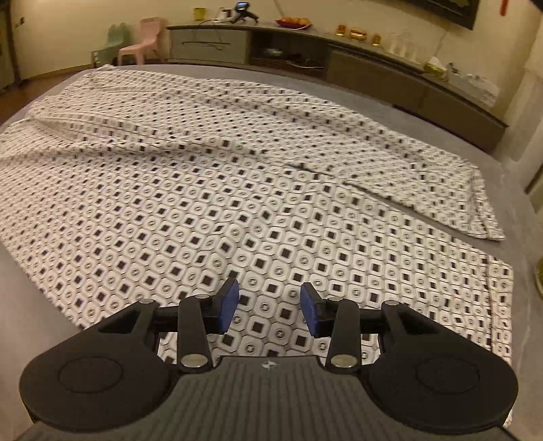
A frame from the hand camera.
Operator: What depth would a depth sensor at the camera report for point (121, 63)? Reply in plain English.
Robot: The camera sees point (121, 63) at a depth of 60.3 in.
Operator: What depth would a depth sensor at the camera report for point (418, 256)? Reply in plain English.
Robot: The camera sees point (418, 256) at a depth of 8.7 in.
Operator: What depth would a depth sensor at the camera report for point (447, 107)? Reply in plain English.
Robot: The camera sees point (447, 107) at a depth of 42.4 in.
